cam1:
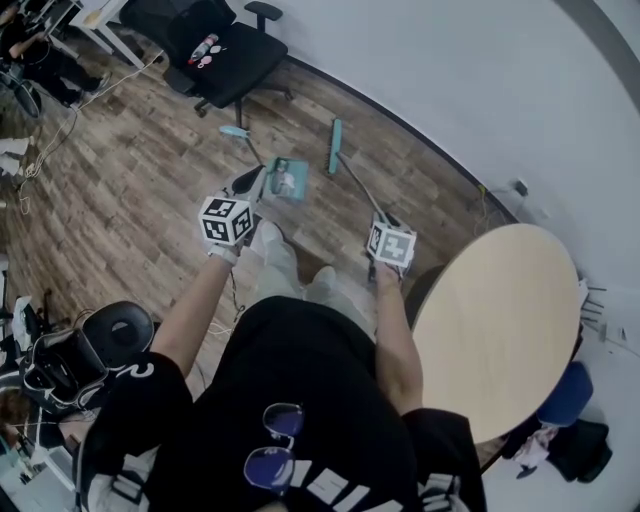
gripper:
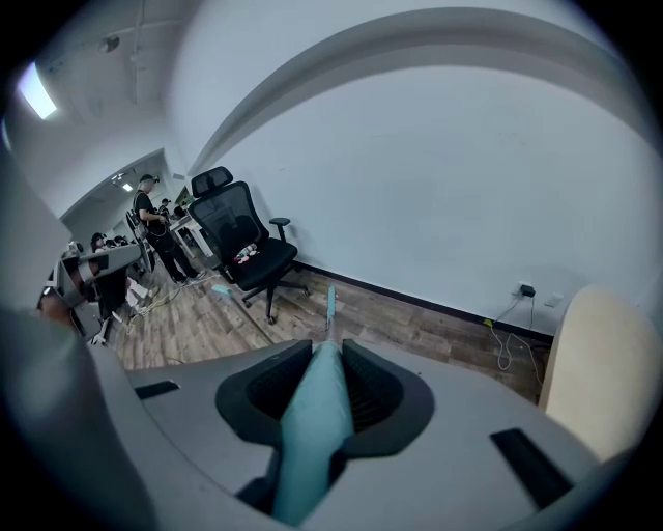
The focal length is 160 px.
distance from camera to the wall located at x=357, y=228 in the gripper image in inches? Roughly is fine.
38
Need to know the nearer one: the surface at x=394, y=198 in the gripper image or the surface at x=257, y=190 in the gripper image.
surface at x=394, y=198 in the gripper image
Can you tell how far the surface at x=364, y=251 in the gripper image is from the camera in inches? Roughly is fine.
41
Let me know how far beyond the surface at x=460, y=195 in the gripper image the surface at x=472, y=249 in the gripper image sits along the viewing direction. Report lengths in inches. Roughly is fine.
3
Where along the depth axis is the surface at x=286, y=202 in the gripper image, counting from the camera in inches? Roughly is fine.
47
